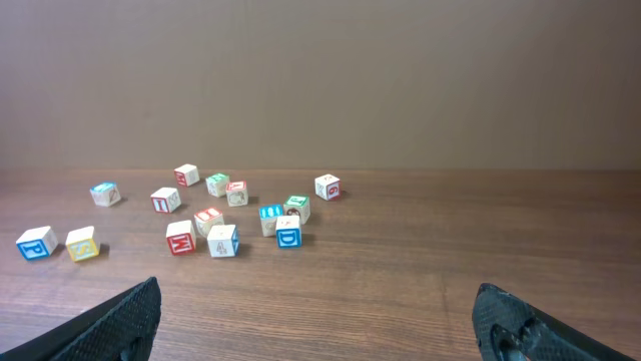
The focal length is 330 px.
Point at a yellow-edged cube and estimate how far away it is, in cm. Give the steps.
Position in the image: (83, 247)
Edges: (78, 230), (86, 258)
Span in the image = √((86 − 78)² + (258 − 230)²) = 29 px
True span ≈ 3.9 cm
Distance = focal length × true span ÷ span in the image = 330 × 3.9 ÷ 29 = 44.4 cm
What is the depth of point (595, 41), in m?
0.485
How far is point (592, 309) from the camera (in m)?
0.308
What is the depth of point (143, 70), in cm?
60.9
